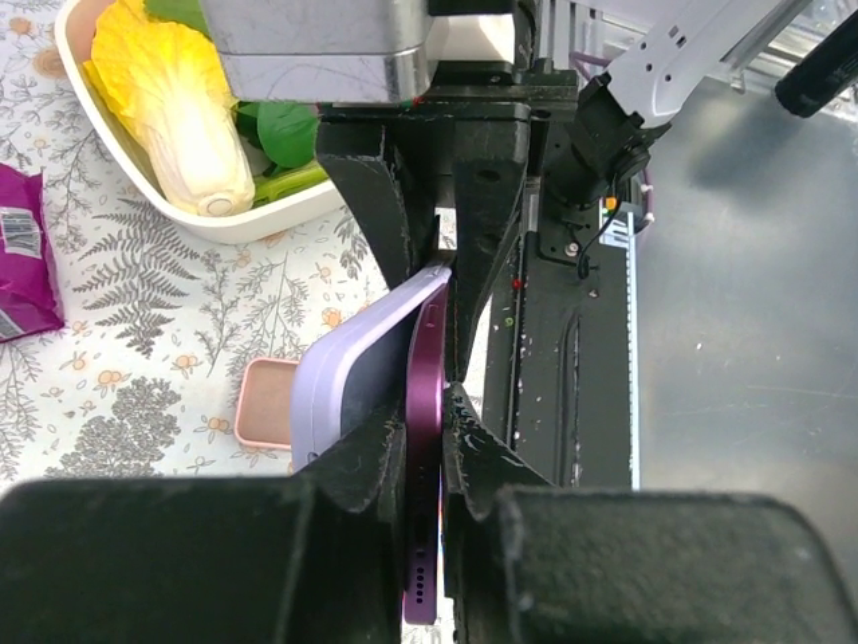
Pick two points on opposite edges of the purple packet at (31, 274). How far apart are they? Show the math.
Actual span ≈ 13.0 cm
Opposite edges: (31, 177), (31, 333)
Span in pixels = 333 - 177 = 156 px
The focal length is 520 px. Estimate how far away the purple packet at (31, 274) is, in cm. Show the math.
Distance from the camera = focal length × actual span / span in pixels = 520 × 13.0 / 156 = 43.3 cm
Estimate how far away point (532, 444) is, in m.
0.492
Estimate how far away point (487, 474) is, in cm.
8.3
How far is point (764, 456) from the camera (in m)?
0.541
